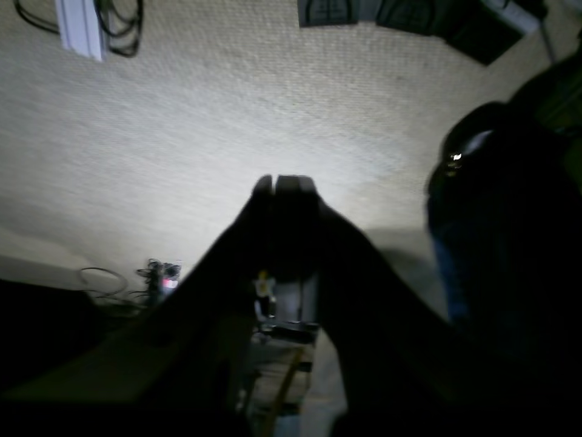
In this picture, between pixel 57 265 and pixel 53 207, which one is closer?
pixel 53 207

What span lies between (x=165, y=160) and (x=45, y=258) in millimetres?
814

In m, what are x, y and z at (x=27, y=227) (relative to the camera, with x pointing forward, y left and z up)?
(1.101, 0.873, -0.031)

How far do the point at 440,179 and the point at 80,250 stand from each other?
120.1 cm

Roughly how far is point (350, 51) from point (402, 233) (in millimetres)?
581

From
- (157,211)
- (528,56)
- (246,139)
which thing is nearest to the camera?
(528,56)

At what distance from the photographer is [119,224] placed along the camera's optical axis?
104.4 cm

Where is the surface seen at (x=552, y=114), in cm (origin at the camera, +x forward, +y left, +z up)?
(62.1, -49.6, 19.7)

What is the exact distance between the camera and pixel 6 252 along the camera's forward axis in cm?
124.7

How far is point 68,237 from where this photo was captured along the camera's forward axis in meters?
1.124

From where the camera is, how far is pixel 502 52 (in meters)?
0.525

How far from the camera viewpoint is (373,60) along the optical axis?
1.935 feet

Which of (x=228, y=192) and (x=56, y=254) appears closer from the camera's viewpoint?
(x=228, y=192)

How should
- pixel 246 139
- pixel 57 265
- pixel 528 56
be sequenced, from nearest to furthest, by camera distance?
pixel 528 56 → pixel 246 139 → pixel 57 265

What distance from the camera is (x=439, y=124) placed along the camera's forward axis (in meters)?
0.689

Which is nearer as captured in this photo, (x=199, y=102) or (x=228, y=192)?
(x=199, y=102)

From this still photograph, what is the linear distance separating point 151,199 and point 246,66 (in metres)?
0.503

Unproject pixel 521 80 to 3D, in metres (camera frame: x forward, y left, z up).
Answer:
(0.602, -0.422, 0.253)

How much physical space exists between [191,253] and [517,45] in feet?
3.374

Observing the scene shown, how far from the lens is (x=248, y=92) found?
655mm

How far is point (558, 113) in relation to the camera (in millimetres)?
614

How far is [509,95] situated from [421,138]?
0.172m

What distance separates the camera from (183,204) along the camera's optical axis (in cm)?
94.9
